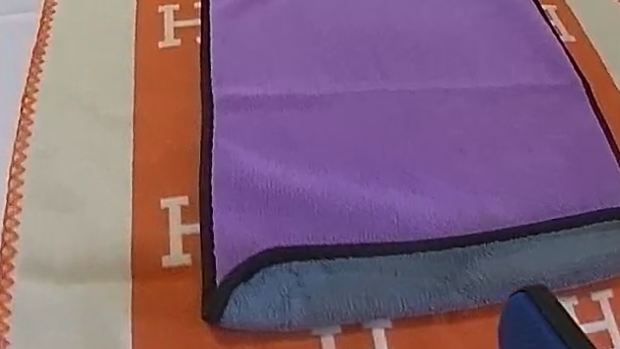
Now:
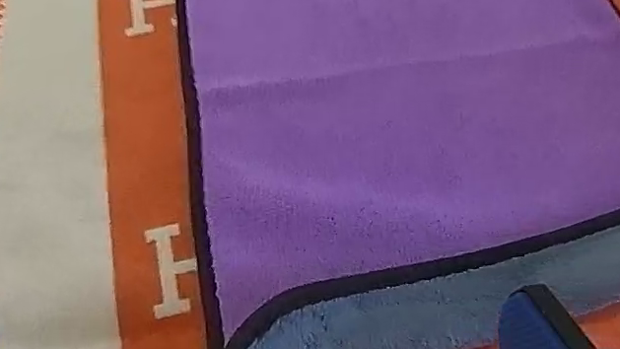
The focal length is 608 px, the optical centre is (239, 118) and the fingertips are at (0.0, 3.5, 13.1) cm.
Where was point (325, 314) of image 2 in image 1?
[298, 272]
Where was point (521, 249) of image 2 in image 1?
[465, 242]
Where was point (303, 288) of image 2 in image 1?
[282, 249]
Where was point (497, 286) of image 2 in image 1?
[443, 268]
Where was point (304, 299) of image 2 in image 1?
[282, 257]
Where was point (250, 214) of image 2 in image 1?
[246, 192]
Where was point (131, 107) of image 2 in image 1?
[157, 103]
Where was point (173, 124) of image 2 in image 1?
[191, 120]
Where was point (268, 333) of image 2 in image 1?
[252, 281]
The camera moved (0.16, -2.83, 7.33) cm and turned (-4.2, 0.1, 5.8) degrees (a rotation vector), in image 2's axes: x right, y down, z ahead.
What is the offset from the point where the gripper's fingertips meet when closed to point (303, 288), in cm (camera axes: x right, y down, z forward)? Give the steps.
In image 1: (282, 249)
Lens distortion: small
Without the rotation = (282, 249) rotated by (4.2, -0.1, -5.8) degrees = (291, 198)
Disparity in y = 198 - 288 = -90 px
Pixels from centre = 198 - 118 = 80 px
Depth = (focal length * move down - pixels from centre * move ahead) / disparity = (608 * (-2.83) - 80 * 7.33) / (-90) = (-1720.64 - 586.4) / (-90) = -2307.04 / (-90) = 25.6 cm
Right of the camera: about 2.8 cm
Down from the camera: about 7.4 cm
From the fingertips = (right, down, depth) - fingertips = (2.8, 7.4, 25.6) - (0.0, 3.5, 13.1) = (2.8, 3.9, 12.5) cm
Would the fingertips close on that exact spot? no
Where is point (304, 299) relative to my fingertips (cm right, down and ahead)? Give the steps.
In image 1: (282, 257)
Lens distortion: small
Without the rotation = (282, 257) rotated by (4.2, -0.1, -5.8) degrees = (292, 206)
Disparity in y = 206 - 299 = -93 px
Pixels from centre = 206 - 118 = 88 px
Depth = (focal length * move down - pixels from centre * move ahead) / disparity = (608 * (-2.83) - 88 * 7.33) / (-93) = (-1720.64 - 645.04) / (-93) = -2365.68 / (-93) = 25.4 cm
Right of the camera: about 2.8 cm
Down from the camera: about 7.8 cm
From the fingertips = (right, down, depth) - fingertips = (2.8, 7.8, 25.4) - (0.0, 3.5, 13.1) = (2.8, 4.3, 12.3) cm
Would the fingertips close on that exact spot? no
